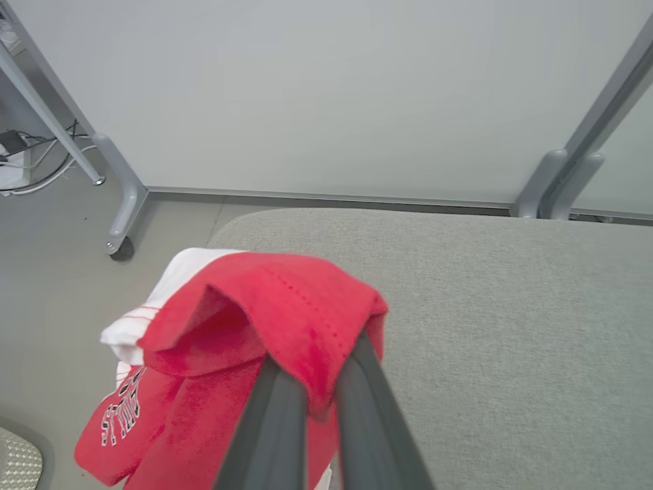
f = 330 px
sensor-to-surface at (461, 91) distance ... 573 mm
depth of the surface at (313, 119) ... 652 mm
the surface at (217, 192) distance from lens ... 866 mm
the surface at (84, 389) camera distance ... 691 mm
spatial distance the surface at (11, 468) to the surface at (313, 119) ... 813 mm
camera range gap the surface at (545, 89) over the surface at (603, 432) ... 295 mm
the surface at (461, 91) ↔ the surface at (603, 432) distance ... 522 mm
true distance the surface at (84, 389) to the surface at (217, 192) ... 539 mm
